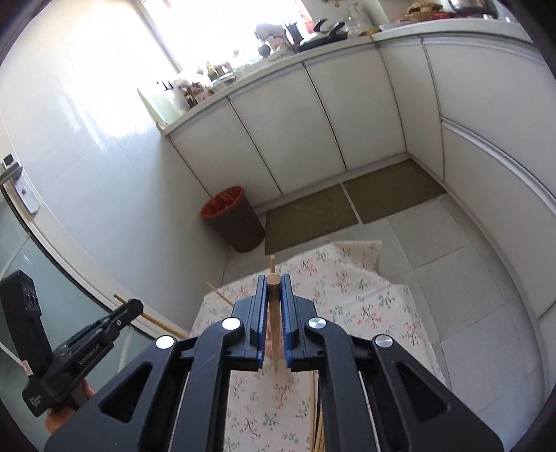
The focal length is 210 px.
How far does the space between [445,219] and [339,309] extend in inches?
27.13

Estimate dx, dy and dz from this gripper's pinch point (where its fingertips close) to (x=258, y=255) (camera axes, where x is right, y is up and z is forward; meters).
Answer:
(-0.086, -0.096, 0.998)

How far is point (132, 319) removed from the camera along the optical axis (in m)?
0.17

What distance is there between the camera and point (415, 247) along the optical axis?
2.360ft

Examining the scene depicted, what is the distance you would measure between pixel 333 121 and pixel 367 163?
326 millimetres

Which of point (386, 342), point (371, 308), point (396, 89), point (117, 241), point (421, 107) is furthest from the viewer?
point (396, 89)

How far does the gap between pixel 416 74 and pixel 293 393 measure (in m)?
1.11

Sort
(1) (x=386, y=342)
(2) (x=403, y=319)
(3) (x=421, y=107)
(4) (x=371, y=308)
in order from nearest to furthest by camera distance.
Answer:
1. (1) (x=386, y=342)
2. (2) (x=403, y=319)
3. (4) (x=371, y=308)
4. (3) (x=421, y=107)

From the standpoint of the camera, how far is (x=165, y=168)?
93.7 centimetres

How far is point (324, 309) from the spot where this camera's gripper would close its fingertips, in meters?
0.39

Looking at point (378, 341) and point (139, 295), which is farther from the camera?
point (139, 295)

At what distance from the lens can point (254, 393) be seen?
1.235ft

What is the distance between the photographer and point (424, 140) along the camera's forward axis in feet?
2.53

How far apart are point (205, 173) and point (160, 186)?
343mm

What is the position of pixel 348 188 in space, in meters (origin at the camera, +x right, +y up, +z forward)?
(0.424, 0.238, 1.170)

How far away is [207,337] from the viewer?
0.227ft

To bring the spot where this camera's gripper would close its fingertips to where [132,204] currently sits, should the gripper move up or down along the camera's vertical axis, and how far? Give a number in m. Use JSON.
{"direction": "up", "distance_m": 0.137}

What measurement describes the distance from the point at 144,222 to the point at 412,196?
1219 mm

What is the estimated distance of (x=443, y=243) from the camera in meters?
0.66

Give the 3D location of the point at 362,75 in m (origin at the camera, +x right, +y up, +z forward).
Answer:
(0.432, 0.753, 0.779)

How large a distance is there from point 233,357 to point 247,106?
107.8cm

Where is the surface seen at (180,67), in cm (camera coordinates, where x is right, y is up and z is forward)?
(-74.4, 128.2, 120.7)

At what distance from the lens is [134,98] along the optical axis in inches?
30.74

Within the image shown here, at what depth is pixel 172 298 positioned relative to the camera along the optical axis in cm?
75.1

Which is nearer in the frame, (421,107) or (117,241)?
(117,241)

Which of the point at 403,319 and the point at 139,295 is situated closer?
the point at 403,319

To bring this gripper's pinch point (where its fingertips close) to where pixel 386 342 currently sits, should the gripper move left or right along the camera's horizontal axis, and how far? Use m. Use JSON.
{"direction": "right", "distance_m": 0.041}
